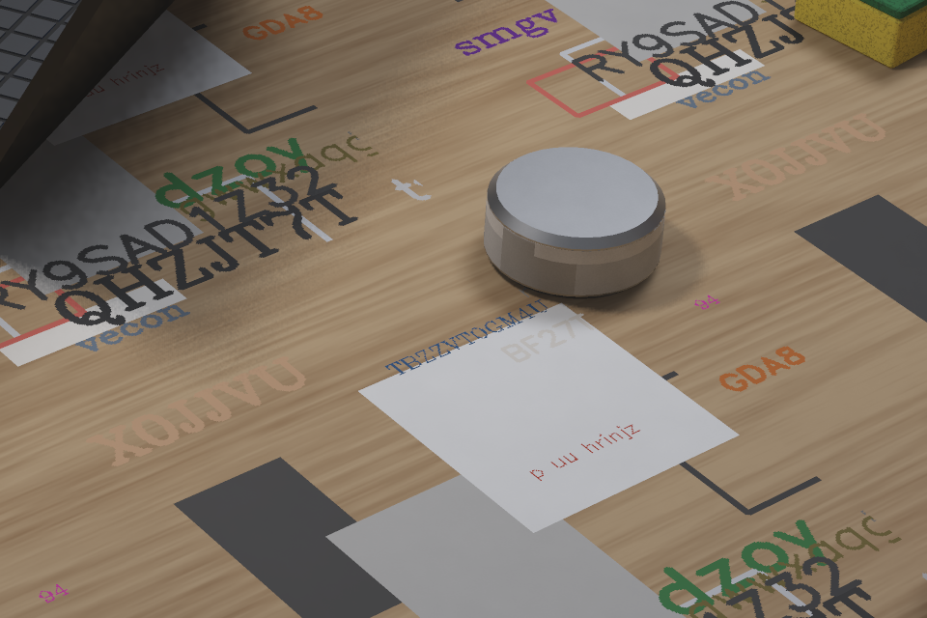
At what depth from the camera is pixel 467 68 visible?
6.132 feet

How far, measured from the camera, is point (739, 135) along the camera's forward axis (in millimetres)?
1831

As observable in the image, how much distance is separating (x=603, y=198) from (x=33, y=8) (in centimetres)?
34.3

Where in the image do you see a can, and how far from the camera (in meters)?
(574, 222), 1.696 meters

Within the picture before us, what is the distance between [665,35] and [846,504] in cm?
39.5

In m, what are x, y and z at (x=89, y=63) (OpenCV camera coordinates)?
(-0.180, -0.118, 1.744)

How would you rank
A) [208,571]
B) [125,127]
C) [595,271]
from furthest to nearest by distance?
[125,127] → [595,271] → [208,571]

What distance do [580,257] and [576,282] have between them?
14mm

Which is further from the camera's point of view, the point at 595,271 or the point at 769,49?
the point at 769,49

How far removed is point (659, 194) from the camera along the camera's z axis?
5.646 ft

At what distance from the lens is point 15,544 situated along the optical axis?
5.044 ft

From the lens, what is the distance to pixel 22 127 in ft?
5.483

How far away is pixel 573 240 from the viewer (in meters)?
1.686

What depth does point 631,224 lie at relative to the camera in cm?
169.8

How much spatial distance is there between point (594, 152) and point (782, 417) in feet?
0.599

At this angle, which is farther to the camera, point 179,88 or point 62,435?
point 179,88

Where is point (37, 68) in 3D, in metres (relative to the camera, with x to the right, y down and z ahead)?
(-0.214, -0.121, 1.821)

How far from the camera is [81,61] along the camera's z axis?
5.596ft
